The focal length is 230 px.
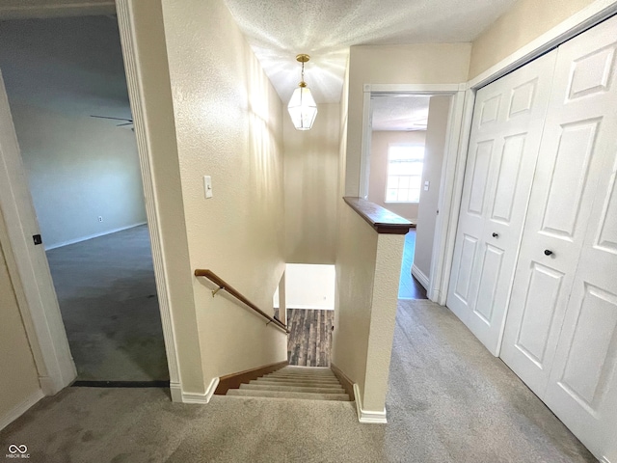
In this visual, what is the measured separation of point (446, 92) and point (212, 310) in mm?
2624

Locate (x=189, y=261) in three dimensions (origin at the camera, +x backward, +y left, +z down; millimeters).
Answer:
(-1171, 614, 157)

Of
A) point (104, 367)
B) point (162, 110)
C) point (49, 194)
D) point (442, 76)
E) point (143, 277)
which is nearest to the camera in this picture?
point (162, 110)

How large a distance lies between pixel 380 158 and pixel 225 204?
582 centimetres

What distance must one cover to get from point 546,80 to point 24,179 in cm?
301

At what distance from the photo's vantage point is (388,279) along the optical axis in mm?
1031

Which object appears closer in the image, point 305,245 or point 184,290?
point 184,290

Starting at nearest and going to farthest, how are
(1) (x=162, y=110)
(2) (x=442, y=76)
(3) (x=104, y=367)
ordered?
(1) (x=162, y=110) < (3) (x=104, y=367) < (2) (x=442, y=76)

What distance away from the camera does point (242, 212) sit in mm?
1995

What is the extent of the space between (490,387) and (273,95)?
146 inches

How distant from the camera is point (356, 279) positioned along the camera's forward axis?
1.60 metres

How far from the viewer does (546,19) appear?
51.9 inches

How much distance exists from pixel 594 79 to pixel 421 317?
190 centimetres

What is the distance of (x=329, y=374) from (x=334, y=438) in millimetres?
1532

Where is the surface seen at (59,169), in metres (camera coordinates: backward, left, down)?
(-4.52, 4.96, -1.24)

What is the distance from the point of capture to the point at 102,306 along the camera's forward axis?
96.4 inches

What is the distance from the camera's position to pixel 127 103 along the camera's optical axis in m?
4.19

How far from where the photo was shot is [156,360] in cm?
171

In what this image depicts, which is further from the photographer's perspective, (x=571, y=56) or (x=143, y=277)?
(x=143, y=277)

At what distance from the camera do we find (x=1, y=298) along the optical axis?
3.94 ft

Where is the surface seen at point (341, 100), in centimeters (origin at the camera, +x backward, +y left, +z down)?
(-330, -48, -190)

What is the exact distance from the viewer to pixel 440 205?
2256mm

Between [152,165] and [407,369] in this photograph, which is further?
[407,369]
